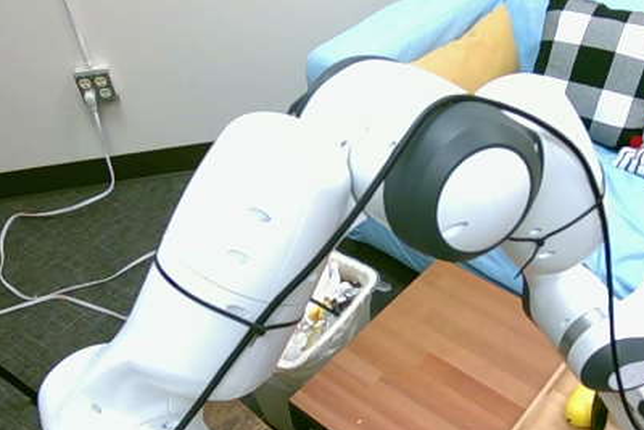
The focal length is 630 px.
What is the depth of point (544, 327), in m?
0.76
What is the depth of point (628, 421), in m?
0.84
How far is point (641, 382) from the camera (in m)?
0.71
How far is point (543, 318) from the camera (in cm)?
75.5
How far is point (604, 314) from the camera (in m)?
0.70
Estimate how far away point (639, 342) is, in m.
0.68
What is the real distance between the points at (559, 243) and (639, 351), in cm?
22.9
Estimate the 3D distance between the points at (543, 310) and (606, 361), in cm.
10.3
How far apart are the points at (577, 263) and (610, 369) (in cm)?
19.6
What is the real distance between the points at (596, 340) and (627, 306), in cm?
5.2
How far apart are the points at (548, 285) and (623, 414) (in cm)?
24.1
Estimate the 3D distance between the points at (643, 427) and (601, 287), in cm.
20.7
